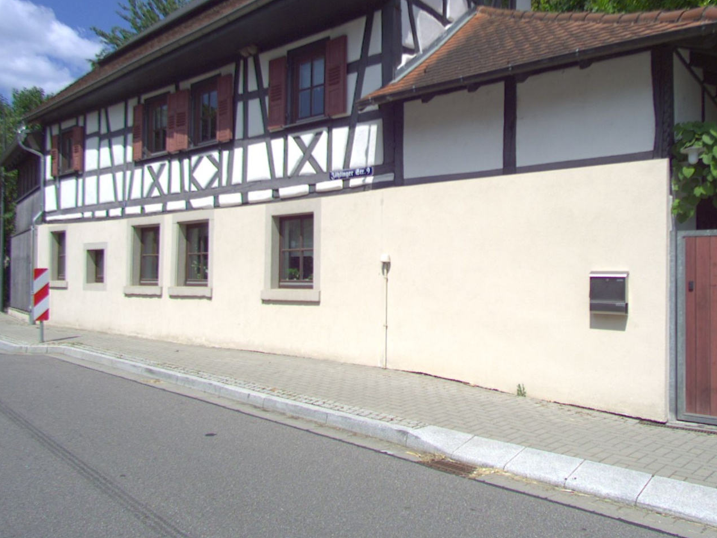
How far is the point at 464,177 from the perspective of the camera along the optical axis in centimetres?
721

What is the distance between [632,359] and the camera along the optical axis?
220 inches

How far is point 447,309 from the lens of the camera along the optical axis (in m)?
7.17

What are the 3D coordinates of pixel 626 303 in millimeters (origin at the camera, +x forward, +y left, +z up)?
(5566, -2762, -346)

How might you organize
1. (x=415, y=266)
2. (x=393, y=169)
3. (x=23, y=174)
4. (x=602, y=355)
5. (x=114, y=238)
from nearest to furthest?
(x=602, y=355), (x=415, y=266), (x=393, y=169), (x=114, y=238), (x=23, y=174)

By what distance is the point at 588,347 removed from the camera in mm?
5906

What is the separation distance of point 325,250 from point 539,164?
3.54 meters

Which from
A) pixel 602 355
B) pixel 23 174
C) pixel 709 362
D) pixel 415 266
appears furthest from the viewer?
pixel 23 174

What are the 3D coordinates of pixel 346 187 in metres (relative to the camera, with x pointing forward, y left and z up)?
(8.64, 0.16, 1.20)

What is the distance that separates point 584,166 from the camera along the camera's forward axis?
19.7 ft

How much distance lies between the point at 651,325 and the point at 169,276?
8.92 m

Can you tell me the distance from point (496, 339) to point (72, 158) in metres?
12.2

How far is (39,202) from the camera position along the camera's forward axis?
1620 cm

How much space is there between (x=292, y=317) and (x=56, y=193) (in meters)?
9.58

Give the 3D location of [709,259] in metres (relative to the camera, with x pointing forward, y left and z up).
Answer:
(5.30, -3.51, 0.09)

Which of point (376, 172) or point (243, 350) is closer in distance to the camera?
point (376, 172)

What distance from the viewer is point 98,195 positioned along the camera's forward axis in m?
13.8

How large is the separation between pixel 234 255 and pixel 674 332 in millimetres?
7198

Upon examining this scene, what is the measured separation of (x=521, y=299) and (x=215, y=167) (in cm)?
663

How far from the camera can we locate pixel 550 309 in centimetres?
623

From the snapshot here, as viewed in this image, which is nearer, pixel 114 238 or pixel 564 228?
pixel 564 228

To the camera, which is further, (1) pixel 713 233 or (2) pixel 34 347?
(2) pixel 34 347

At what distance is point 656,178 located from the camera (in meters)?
5.50
